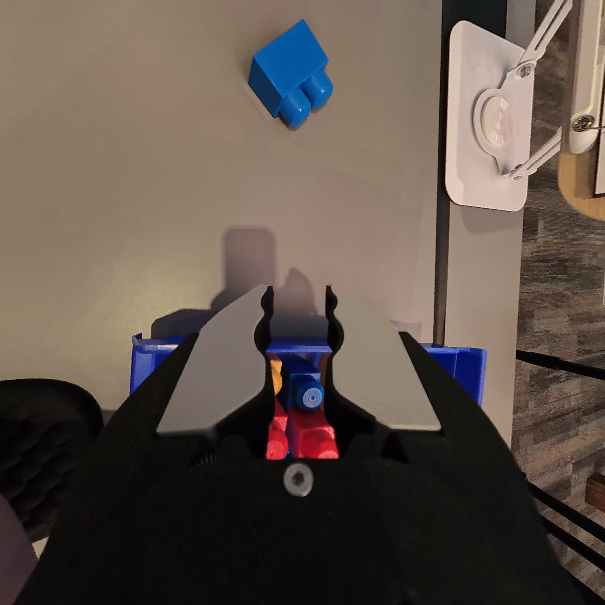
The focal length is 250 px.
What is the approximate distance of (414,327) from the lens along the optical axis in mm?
335

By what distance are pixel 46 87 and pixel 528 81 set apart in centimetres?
57.6

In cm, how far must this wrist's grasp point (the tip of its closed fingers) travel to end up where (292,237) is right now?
14.0

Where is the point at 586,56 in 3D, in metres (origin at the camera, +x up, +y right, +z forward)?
(0.189, 0.217, 0.194)

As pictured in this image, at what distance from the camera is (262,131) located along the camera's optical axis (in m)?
0.25

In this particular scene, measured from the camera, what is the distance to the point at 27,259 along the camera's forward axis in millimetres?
197

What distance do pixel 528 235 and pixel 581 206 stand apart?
174.1 centimetres

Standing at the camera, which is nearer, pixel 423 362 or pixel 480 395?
pixel 423 362

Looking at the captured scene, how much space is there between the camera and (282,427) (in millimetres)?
194

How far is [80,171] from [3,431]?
0.20m

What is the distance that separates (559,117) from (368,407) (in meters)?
2.45

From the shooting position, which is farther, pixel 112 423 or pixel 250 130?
pixel 250 130

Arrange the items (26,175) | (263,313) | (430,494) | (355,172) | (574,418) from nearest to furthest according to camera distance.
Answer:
(430,494) → (263,313) → (26,175) → (355,172) → (574,418)

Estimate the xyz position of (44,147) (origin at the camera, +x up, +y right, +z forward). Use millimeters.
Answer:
(120, -199, 196)

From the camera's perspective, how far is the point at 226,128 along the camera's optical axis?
0.24 m

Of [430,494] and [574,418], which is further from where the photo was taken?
[574,418]

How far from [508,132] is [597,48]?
169 millimetres

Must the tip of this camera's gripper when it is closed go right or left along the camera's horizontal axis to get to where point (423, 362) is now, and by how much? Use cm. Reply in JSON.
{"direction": "right", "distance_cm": 4.1}

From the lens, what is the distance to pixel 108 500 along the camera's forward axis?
0.05 meters

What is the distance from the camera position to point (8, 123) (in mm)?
188

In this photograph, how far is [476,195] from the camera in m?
0.35

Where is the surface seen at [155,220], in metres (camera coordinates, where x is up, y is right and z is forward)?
(0.072, -0.130, 0.225)

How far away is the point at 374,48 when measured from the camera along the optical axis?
11.27 inches

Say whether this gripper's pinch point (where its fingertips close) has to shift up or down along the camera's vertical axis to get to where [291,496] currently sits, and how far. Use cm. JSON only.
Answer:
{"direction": "down", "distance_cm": 4.3}

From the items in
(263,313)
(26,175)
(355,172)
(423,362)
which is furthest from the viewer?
(355,172)

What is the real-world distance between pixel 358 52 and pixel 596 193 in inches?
10.52

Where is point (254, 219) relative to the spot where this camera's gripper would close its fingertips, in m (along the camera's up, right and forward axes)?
(0.077, -0.047, 0.109)
